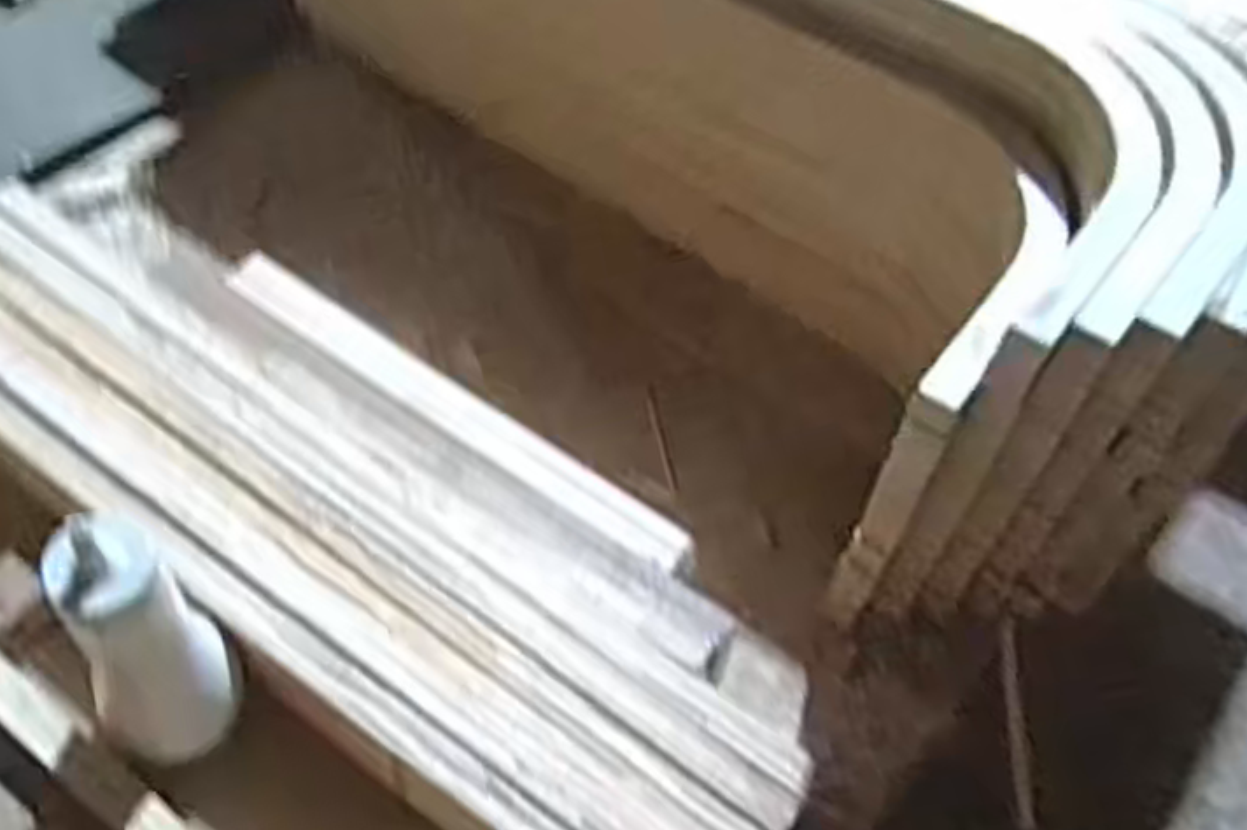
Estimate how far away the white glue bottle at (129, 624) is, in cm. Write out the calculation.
Edge pixels: (78, 513), (201, 759)
Physical size ~ 12.2 cm
Size in pixels = sqrt((201 - 78)**2 + (759 - 513)**2) = 275 px
Focal length ~ 1220 px
Depth = focal length * physical size / size in pixels = 1220 * 12.2 / 275 = 54.1 cm
